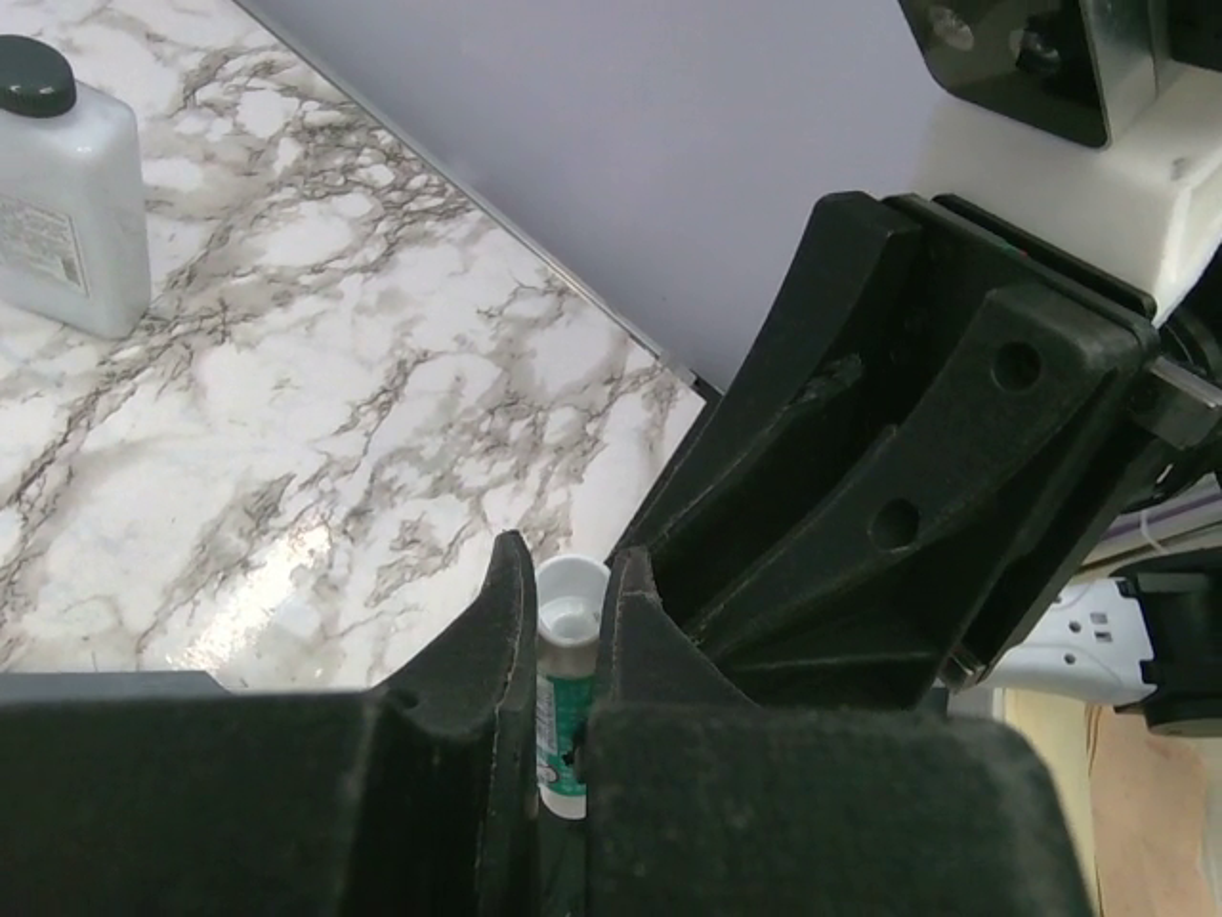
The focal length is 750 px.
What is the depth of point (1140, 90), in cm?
11.4
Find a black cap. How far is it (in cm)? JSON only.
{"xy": [35, 75], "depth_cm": 33.0}
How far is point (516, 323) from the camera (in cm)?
62.4
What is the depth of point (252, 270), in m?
0.54
